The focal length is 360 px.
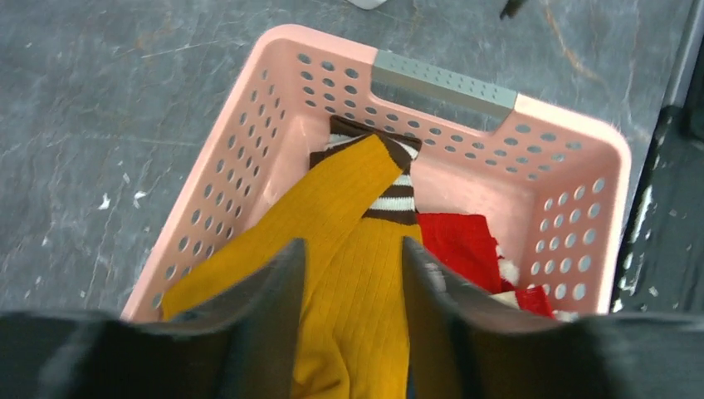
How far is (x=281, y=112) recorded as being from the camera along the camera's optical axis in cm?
24.9

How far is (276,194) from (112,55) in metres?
0.184

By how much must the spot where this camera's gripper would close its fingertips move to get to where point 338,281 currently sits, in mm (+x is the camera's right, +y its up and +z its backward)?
(-9, -27, -53)

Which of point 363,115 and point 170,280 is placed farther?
point 363,115

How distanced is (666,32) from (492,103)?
0.795 ft

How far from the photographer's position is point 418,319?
0.345 ft

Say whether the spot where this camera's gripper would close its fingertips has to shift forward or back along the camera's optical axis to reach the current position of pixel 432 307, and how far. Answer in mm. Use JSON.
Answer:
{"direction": "back", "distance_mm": 62}

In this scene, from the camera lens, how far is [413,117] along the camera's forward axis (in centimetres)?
22.8

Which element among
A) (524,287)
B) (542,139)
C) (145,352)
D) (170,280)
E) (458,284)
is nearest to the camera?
(145,352)

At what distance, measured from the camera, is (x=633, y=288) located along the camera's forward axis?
0.822 feet

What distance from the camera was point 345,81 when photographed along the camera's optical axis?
0.218 m

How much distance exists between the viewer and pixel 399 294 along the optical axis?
19.9cm

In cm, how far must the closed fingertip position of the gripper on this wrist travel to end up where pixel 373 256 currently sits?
5.9

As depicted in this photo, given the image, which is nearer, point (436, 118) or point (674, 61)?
point (436, 118)

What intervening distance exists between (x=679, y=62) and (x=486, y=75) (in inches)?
6.53

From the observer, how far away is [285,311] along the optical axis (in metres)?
0.101

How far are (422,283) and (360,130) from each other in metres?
0.171

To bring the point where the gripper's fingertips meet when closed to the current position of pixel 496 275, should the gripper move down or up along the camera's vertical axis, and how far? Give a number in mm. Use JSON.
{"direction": "down", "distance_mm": 26}

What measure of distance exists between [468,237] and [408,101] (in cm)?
12.1

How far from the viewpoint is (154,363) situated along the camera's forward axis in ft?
0.141

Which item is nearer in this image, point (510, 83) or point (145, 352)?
point (145, 352)

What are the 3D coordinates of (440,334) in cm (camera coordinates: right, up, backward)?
(1.8, -2.9, -7.9)

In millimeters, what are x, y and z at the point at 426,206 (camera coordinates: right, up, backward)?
(49, -4, -259)

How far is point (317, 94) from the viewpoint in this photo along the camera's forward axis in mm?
241

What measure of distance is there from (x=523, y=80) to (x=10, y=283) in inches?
16.01

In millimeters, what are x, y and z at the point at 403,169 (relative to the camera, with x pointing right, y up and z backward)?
(30, 21, -241)

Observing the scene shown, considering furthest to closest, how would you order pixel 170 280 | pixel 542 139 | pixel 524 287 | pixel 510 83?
pixel 510 83 → pixel 524 287 → pixel 542 139 → pixel 170 280
